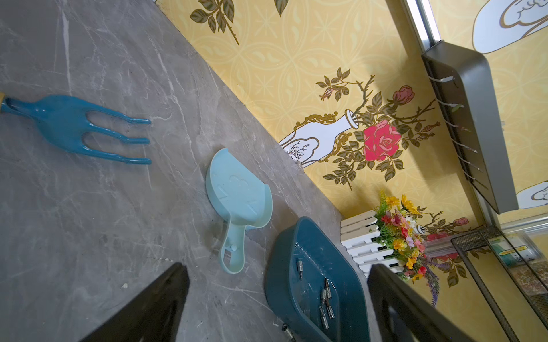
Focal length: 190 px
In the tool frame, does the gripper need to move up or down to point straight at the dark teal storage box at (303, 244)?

Down

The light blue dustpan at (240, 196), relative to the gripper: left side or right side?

Left

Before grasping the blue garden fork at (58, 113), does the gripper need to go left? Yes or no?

Yes

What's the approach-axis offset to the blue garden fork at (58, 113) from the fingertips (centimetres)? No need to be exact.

14 cm

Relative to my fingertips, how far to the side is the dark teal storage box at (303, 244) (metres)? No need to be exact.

Right: 0.06 m

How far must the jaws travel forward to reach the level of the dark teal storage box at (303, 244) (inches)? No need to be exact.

9 in

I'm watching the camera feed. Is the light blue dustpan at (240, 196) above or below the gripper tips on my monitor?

Above

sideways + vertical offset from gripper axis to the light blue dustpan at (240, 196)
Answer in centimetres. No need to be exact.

Left: 6 cm, down: 12 cm

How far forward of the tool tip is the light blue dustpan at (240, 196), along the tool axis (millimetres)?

232 mm

